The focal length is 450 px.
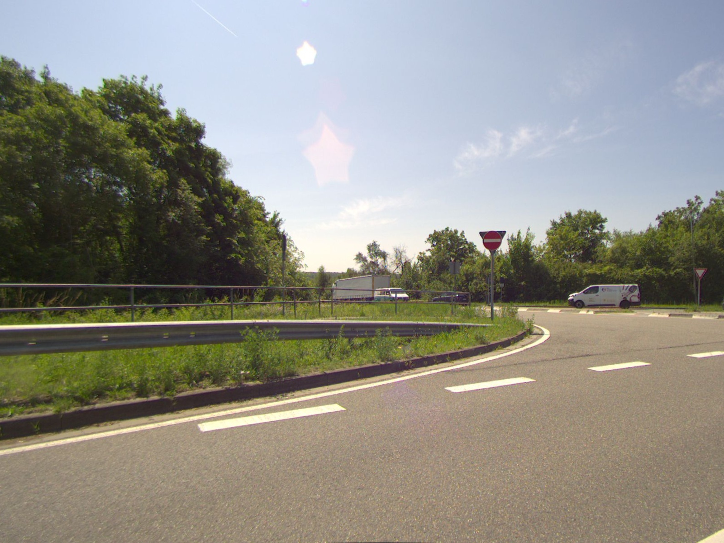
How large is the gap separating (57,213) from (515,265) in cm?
3880

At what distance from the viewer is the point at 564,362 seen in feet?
24.5

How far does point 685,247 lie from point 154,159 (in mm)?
43031

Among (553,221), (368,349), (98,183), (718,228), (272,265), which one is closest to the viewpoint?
(368,349)

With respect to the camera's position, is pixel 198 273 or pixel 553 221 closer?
pixel 198 273

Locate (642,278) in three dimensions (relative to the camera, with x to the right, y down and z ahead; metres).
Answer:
(25.54, 0.62, 39.24)

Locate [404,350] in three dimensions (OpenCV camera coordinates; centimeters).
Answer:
(72, 128, 751)

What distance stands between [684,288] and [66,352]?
46536 mm

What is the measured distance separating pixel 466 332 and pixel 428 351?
2265 millimetres

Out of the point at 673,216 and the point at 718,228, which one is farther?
the point at 673,216

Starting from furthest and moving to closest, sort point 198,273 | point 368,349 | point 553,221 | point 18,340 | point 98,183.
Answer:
point 553,221 → point 198,273 → point 98,183 → point 368,349 → point 18,340

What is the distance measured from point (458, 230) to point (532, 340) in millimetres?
52369

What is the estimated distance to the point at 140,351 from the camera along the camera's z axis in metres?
6.41

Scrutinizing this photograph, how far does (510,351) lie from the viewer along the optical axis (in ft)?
27.3

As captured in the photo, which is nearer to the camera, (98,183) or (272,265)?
(98,183)

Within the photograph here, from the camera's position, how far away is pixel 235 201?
90.6ft

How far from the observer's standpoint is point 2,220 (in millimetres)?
15093

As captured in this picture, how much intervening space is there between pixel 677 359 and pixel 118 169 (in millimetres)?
20457

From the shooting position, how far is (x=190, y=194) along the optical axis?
2300 centimetres

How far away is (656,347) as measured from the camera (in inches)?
359

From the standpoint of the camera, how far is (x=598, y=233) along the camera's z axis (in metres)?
47.0

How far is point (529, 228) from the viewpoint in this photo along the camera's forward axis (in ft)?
145

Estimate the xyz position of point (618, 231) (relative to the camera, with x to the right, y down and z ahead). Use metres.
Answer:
(26.15, -3.89, 44.09)
